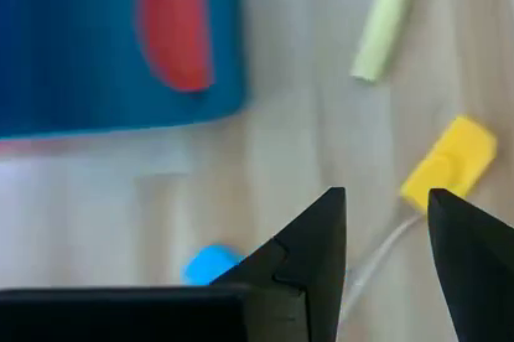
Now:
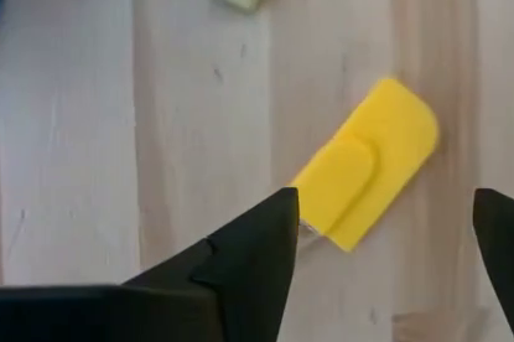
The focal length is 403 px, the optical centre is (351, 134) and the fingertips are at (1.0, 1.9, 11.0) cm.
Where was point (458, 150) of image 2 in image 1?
[511, 159]
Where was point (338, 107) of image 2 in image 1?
[432, 136]
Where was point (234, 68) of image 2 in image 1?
[369, 119]
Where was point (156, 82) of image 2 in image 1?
[327, 131]
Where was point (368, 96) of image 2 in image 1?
[448, 128]
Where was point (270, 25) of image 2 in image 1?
[390, 90]
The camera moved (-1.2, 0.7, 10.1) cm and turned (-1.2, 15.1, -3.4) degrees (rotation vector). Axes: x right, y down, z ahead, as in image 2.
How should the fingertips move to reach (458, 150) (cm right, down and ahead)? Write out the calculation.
Match in image 1: (511, 159)
Lens distortion: small
Without the rotation = (511, 159) rotated by (1.2, -15.1, 3.4) degrees = (396, 155)
Parallax in x = 396 - 458 = -62 px
Pixels from centre = 396 - 351 = 45 px
Depth = (focal length · move right - pixels from centre · move ahead) / parallax = (403 · (-1.2) - 45 · 10.1) / (-62) = (-483.6 - 454.5) / (-62) = -938.1 / (-62) = 15.1 cm
Right of the camera = (x - centre x) · depth / focal length = (458 - 351) · 15.1 / 403 = 4.0 cm
Down from the camera = (y - centre y) · depth / focal length = (150 - 134) · 15.1 / 403 = 0.6 cm
From the fingertips = (right, down, depth) - fingertips = (4.0, 0.6, 15.1) - (1.0, 1.9, 11.0) = (3.0, -1.3, 4.1) cm
Would the fingertips close on that exact spot? no
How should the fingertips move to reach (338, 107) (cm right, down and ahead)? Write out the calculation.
Match in image 1: (432, 136)
Lens distortion: small
Without the rotation = (432, 136) rotated by (1.2, -15.1, 3.4) degrees = (325, 129)
Parallax in y = 129 - 107 = 22 px
Pixels from centre = 129 - 134 = -5 px
Depth = (focal length · move down - pixels from centre · move ahead) / parallax = (403 · 0.7 - (-5) · 10.1) / 22 = (282.1 - (-50.5)) / 22 = 332.6 / 22 = 15.1 cm
Right of the camera = (x - centre x) · depth / focal length = (338 - 351) · 15.1 / 403 = -0.5 cm
Down from the camera = (y - centre y) · depth / focal length = (107 - 134) · 15.1 / 403 = -1.0 cm
From the fingertips = (right, down, depth) - fingertips = (-0.5, -1.0, 15.1) - (1.0, 1.9, 11.0) = (-1.5, -2.9, 4.1) cm
Would the fingertips close on that exact spot? no
